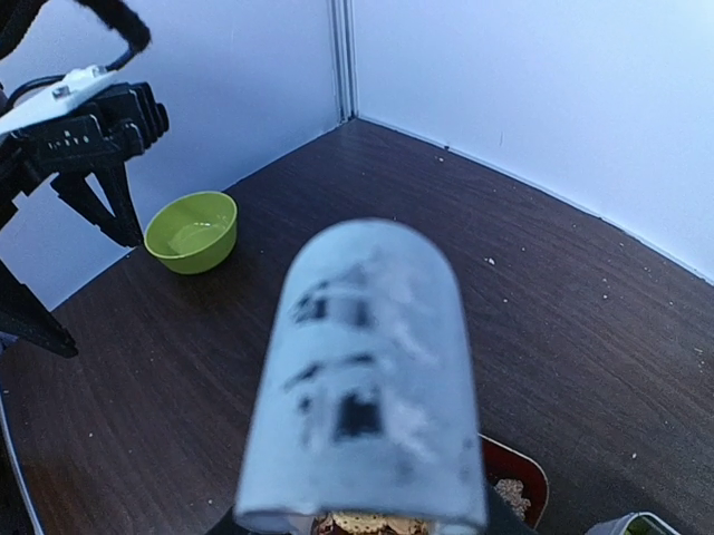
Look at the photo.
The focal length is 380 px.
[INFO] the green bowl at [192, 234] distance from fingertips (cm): 41
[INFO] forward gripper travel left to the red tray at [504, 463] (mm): 102
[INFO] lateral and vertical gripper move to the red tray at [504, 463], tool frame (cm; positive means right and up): [+11, -15]
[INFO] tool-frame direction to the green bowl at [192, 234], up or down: down
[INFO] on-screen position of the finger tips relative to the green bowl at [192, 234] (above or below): below
